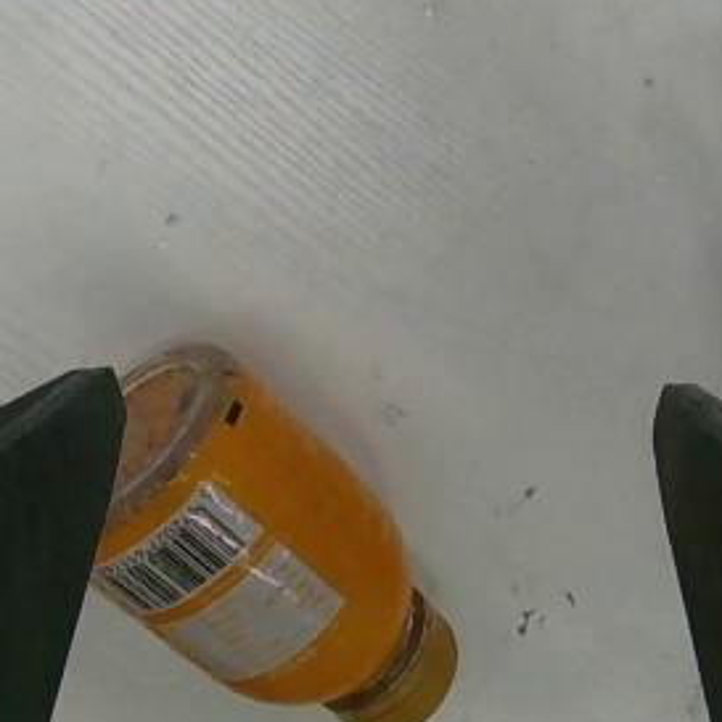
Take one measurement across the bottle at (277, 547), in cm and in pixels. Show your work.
Real span ~ 5.9 cm
Edges: (178, 651), (351, 472)
Span in the image = sqrt((351 - 178)**2 + (651 - 472)**2) = 249 px
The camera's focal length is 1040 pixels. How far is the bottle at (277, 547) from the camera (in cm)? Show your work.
Distance from the camera = focal length * real span / span in the image = 1040 * 5.9 / 249 = 24.6 cm
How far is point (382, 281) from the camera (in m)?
0.31
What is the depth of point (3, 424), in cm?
11.8
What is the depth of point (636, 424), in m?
0.34
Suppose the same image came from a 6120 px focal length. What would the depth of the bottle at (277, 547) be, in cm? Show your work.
Distance from the camera = focal length * real span / span in the image = 6120 * 5.9 / 249 = 145.0 cm
